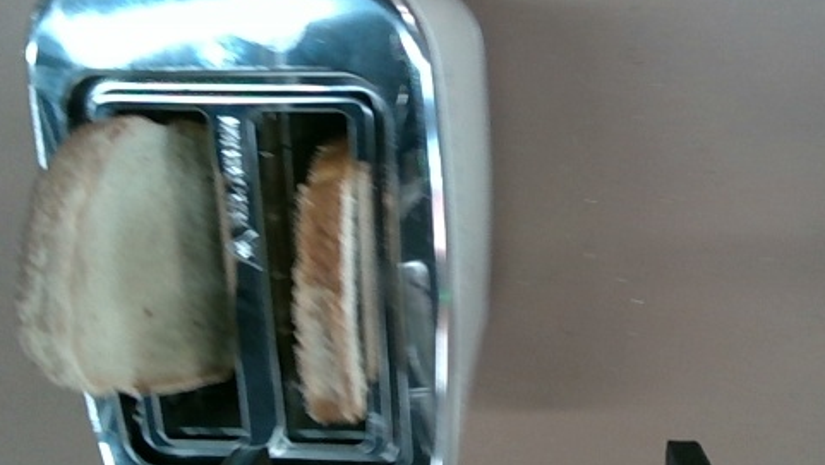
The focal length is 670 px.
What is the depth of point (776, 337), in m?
0.447
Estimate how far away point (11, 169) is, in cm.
43.5
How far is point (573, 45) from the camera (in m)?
0.401
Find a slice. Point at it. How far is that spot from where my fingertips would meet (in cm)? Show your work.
Where the fingertips would meet: pixel (473, 459), depth ≈ 16.4 cm
Slice: pixel (126, 311), depth ≈ 22.5 cm
Ahead = object depth − fingertip depth = 22.5 − 16.4 = 6.1 cm
Right of the fingertips ≈ -12.2 cm
Down from the fingertips ≈ -2.7 cm
Total distance = √(ahead² + right² + down²) = √(6.1² + (-12.2)² + (-2.7)²) = 13.9 cm
